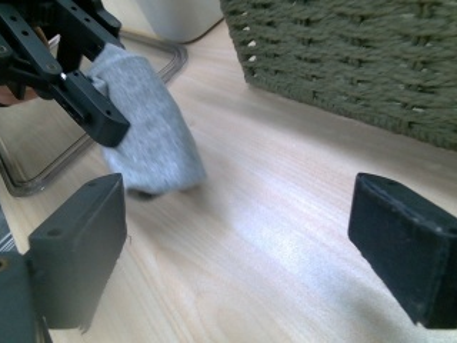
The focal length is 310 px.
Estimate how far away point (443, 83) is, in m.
0.13
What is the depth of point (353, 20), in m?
0.14
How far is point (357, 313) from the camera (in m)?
0.12
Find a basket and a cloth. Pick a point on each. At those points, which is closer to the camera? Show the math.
Basket: at (402, 63), depth ≈ 13.4 cm
Cloth: at (154, 157), depth ≈ 15.7 cm
Comparison: 13.4 < 15.7
Answer: basket
